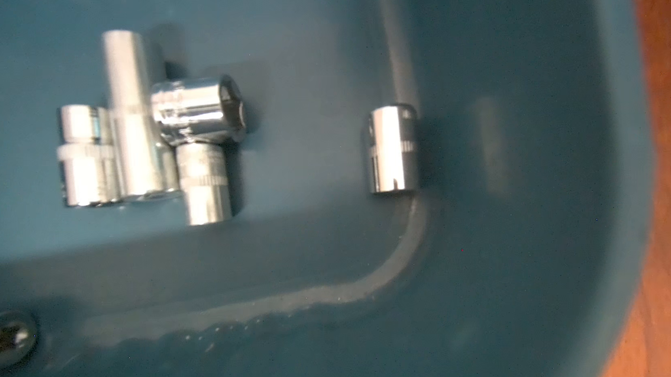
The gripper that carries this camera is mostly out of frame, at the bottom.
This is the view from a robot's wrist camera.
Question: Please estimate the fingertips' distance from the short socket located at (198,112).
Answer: about 3.8 in

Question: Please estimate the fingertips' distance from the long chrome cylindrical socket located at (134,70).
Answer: about 4.7 in

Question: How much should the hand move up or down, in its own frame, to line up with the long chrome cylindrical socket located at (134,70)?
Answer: up: 3.4 in

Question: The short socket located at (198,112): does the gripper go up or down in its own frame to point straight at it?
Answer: up

